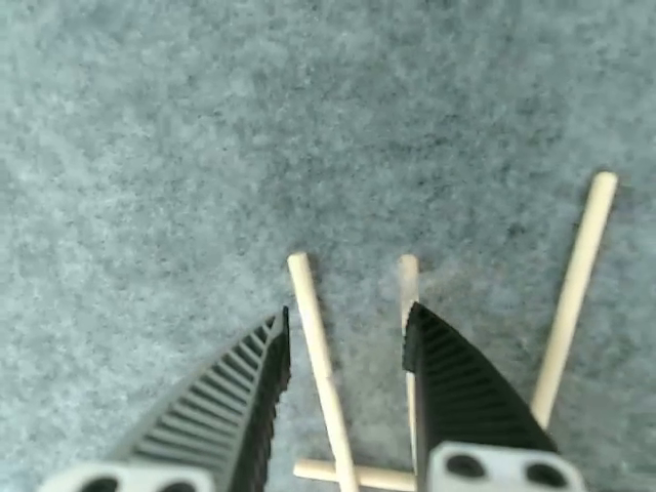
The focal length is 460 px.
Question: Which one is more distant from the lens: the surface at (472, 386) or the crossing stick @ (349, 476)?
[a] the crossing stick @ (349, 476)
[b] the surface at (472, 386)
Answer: [a]

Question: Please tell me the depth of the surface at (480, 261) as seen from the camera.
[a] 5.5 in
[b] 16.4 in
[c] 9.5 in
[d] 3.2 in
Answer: [a]

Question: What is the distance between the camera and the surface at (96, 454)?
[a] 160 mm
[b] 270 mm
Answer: [a]

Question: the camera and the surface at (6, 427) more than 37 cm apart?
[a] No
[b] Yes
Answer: [a]

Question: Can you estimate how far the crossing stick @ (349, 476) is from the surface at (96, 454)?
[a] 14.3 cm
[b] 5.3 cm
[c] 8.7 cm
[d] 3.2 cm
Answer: [c]

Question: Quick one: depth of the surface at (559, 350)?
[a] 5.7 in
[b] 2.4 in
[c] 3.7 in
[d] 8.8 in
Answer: [a]

